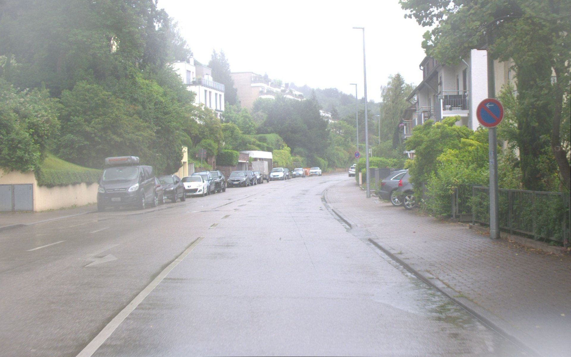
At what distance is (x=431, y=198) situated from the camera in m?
32.5

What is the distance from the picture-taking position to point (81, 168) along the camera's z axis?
157ft

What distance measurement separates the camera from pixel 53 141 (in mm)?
46602

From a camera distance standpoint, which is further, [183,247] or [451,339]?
[183,247]

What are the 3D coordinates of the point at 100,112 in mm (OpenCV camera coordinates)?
(-9911, -3346, 55206)

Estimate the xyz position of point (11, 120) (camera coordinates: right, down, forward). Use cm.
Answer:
(-1101, -219, 4127)

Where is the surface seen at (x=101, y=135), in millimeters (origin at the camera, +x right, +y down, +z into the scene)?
(-9824, -2095, 54889)

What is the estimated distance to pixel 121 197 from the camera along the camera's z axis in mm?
43000

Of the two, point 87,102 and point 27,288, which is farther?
point 87,102

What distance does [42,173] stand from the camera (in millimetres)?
41414

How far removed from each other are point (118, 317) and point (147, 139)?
1813 inches

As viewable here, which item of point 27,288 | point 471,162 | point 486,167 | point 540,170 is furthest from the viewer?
point 471,162

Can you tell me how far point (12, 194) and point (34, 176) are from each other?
112cm

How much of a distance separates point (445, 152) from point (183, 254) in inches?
601

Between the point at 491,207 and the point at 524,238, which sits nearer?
the point at 524,238

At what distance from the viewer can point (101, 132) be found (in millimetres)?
54488

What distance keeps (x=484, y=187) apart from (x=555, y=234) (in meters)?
6.26

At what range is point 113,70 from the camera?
6535cm

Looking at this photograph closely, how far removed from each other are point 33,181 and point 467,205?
68.9 feet

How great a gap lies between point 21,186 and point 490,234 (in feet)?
81.3

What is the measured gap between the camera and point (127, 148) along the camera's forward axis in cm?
5591

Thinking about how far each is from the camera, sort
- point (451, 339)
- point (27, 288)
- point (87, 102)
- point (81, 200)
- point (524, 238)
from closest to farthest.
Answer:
point (451, 339) → point (27, 288) → point (524, 238) → point (81, 200) → point (87, 102)

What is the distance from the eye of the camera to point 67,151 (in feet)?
184
